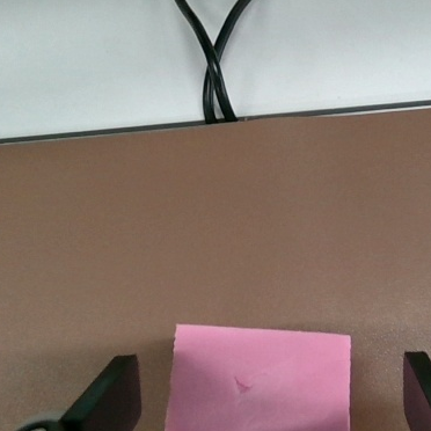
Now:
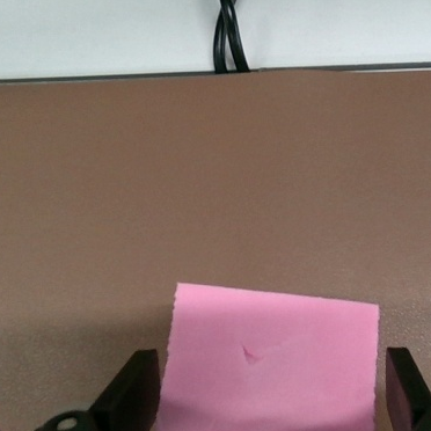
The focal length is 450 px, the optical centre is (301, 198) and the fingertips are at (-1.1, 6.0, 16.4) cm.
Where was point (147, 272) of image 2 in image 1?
[150, 310]
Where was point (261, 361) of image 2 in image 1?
[250, 389]
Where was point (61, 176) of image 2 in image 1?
[66, 224]
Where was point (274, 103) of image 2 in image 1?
[259, 149]
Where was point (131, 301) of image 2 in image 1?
[137, 337]
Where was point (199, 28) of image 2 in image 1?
[189, 81]
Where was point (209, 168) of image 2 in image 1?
[202, 212]
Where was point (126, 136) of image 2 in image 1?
[125, 185]
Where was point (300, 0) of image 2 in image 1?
[280, 51]
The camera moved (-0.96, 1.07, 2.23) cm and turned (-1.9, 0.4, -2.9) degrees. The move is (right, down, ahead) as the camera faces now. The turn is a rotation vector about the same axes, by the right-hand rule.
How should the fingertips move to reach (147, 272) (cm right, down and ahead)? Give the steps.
Same point in image 1: (150, 310)
Lens distortion: small
Corrected for the turn = (150, 310) rotated by (1.9, -0.4, 2.9) degrees = (143, 287)
Disparity in y = 287 - 272 = 15 px
Pixels from centre = 287 - 198 = 89 px
Depth = (focal length · move down - pixels from centre · move ahead) / disparity = (450 · 1.07 - 89 · 2.23) / 15 = (481.5 - 198.47) / 15 = 283.03 / 15 = 18.9 cm
Right of the camera = (x - centre x) · depth / focal length = (147 - 301) · 18.9 / 450 = -6.5 cm
Down from the camera = (y - centre y) · depth / focal length = (272 - 198) · 18.9 / 450 = 3.1 cm
From the fingertips = (right, down, depth) - fingertips = (-6.5, 3.1, 18.9) - (-1.1, 6.0, 16.4) = (-5.4, -2.9, 2.5) cm
Would closing now pinch that exact spot? no
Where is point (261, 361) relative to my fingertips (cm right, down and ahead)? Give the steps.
Same point in image 1: (250, 389)
Lens distortion: small
Corrected for the turn = (250, 389) rotated by (1.9, -0.4, 2.9) degrees = (238, 369)
Disparity in x = 238 - 261 = -23 px
Pixels from centre = 238 - 301 = -63 px
Depth = (focal length · move right - pixels from centre · move ahead) / disparity = (450 · (-0.96) - (-63) · 2.23) / (-23) = (-432 - (-140.49)) / (-23) = -291.51 / (-23) = 12.7 cm
Right of the camera = (x - centre x) · depth / focal length = (261 - 301) · 12.7 / 450 = -1.1 cm
Down from the camera = (y - centre y) · depth / focal length = (361 - 198) · 12.7 / 450 = 4.6 cm
From the fingertips = (right, down, depth) - fingertips = (-1.1, 4.6, 12.7) - (-1.1, 6.0, 16.4) = (0.0, -1.4, -3.7) cm
Would closing now pinch that exact spot? maybe
